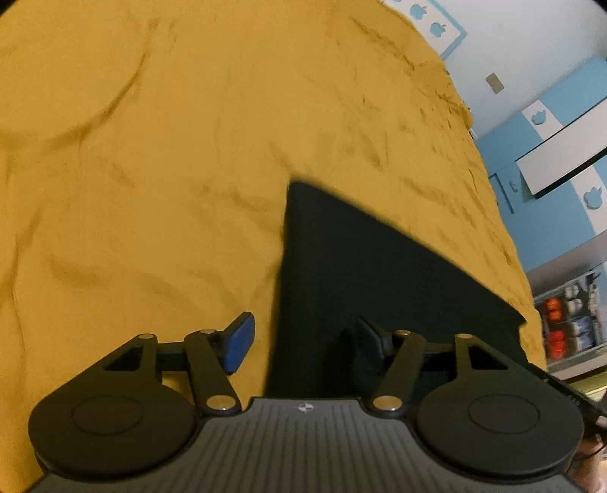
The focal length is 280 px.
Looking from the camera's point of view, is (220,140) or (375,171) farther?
(375,171)

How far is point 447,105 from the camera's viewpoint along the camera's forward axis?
1020 millimetres

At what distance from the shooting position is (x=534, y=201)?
1.237 metres

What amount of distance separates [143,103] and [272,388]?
23.0cm

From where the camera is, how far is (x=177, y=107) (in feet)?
0.649

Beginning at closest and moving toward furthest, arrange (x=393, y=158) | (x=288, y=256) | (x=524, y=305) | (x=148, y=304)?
(x=148, y=304), (x=288, y=256), (x=393, y=158), (x=524, y=305)

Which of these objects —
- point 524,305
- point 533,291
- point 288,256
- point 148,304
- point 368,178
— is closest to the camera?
point 148,304

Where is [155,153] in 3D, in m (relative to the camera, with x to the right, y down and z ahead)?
(-0.105, -0.072, 0.173)

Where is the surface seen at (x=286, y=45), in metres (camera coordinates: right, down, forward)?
(-0.026, -0.337, 0.366)

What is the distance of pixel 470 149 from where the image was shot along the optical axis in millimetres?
839

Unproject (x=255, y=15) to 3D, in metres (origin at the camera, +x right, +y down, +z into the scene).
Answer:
(-0.085, -0.423, 0.364)

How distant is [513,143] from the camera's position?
143.5 centimetres

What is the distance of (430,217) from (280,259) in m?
0.265

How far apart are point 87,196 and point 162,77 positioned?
5.62 inches

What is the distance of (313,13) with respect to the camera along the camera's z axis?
572mm

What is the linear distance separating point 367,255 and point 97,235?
193mm

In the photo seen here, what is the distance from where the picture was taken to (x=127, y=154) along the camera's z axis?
0.159 metres

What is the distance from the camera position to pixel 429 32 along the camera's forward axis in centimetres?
116.1

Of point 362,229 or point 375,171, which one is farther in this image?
point 375,171

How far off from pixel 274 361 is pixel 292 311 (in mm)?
34

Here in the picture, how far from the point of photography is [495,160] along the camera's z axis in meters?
1.564

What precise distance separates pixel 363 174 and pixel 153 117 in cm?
22.9
